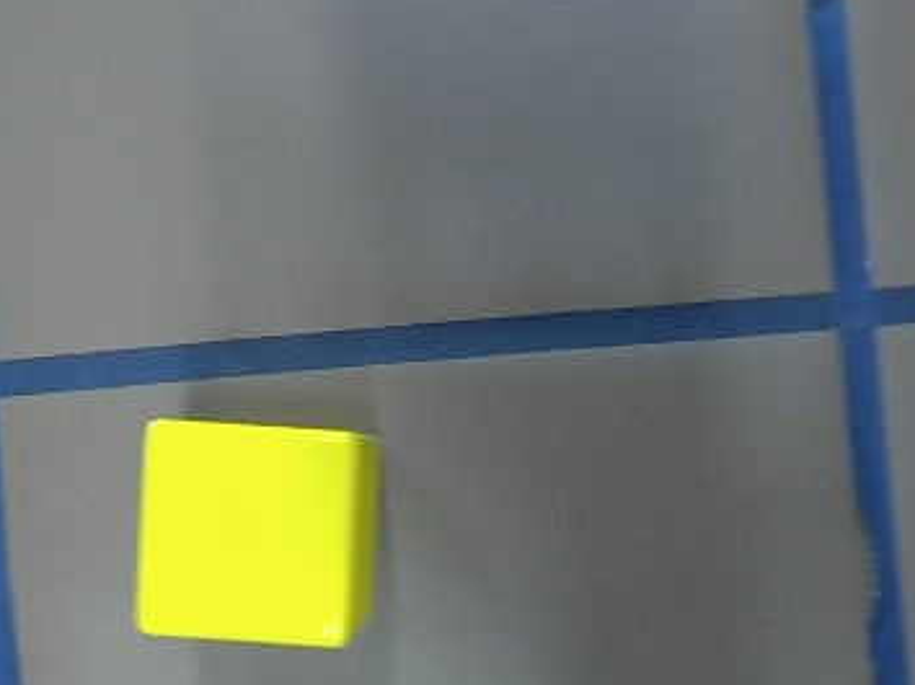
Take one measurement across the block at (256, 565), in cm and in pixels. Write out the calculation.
Actual size ≈ 5.0 cm
Opposite edges: (251, 644), (265, 425)
Size in pixels = √((265 − 251)² + (644 − 425)²) = 219 px
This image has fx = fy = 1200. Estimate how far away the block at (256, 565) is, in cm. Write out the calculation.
Distance from the camera = focal length × actual size / size in pixels = 1200 × 5.0 / 219 = 27.4 cm
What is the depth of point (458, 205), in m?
0.320
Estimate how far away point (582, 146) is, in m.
0.319
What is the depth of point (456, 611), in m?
0.319
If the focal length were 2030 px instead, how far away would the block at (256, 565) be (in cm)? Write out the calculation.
Distance from the camera = focal length × actual size / size in pixels = 2030 × 5.0 / 219 = 46.3 cm
